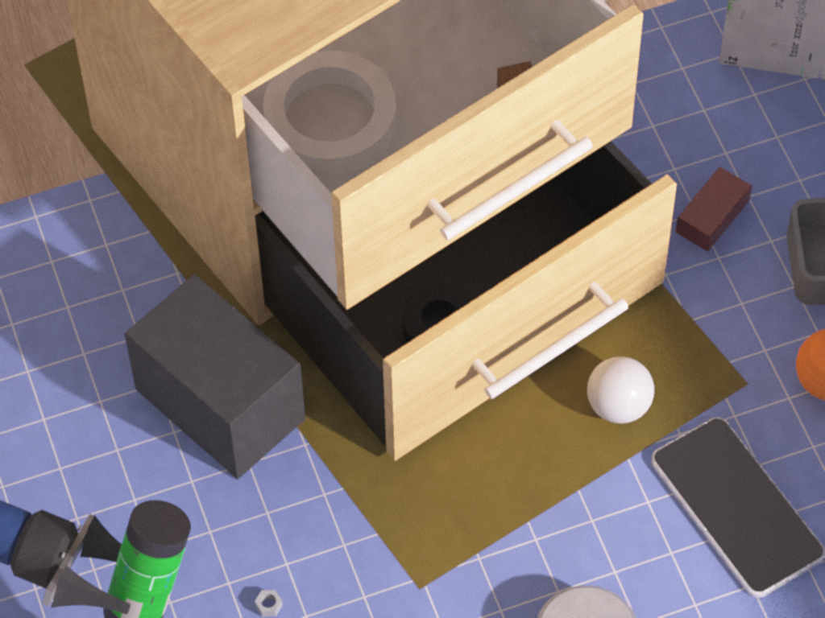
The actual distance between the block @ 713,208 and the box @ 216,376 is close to 0.48 meters.
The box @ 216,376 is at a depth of 2.24 meters.
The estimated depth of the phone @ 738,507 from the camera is 2.28 meters.
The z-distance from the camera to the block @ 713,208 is 2.41 meters.
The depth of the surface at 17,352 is 2.37 meters.
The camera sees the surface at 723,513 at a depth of 2.28 meters.
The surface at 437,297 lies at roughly 2.36 meters from the camera.
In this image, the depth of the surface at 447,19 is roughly 2.33 meters.
